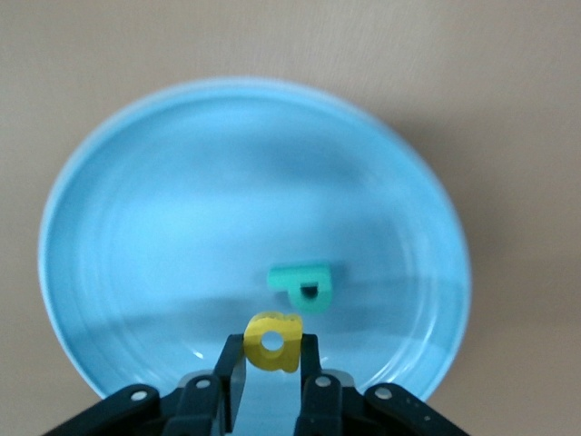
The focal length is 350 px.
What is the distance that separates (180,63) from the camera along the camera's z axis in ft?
0.498

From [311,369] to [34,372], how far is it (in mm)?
184

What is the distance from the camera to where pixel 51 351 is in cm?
20.4

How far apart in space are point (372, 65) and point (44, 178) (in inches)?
6.46

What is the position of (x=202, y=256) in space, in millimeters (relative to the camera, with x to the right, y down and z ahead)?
(-44, 17, 173)

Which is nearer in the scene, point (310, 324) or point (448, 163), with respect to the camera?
point (448, 163)

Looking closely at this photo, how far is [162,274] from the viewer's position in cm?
17.7

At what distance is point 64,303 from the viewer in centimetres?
16.8

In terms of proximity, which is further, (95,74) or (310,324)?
(310,324)

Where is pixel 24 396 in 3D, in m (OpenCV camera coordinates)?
(-0.165, 0.107, 0.215)

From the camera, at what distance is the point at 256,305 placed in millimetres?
180

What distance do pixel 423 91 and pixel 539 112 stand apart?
52 millimetres

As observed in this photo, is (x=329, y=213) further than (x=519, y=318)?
No

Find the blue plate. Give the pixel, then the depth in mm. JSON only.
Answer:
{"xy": [136, 226], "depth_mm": 168}

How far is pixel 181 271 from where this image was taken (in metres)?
0.176

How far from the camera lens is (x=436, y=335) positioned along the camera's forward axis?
0.168 metres

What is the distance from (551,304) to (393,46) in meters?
0.152

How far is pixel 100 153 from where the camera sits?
0.474ft
